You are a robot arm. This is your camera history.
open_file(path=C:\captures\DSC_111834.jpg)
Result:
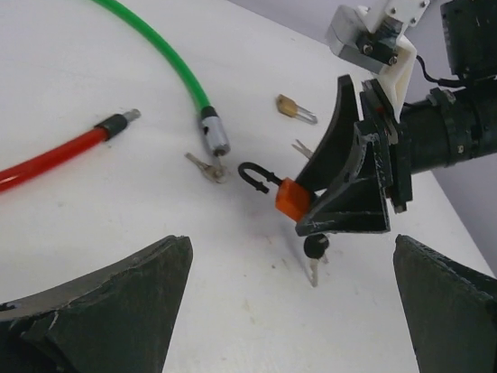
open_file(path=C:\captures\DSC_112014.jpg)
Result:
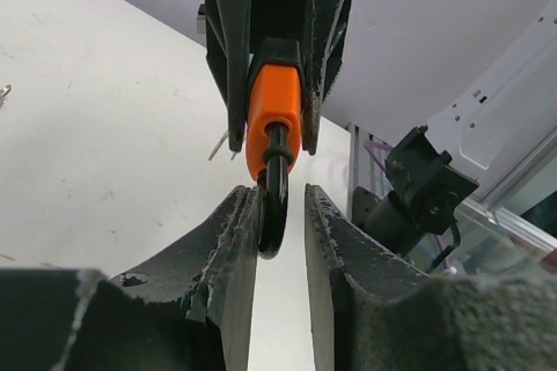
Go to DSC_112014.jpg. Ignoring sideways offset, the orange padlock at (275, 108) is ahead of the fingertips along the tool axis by 2.9 centimeters.
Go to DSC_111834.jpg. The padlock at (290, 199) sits 16.6 centimeters from the gripper's fingertips.
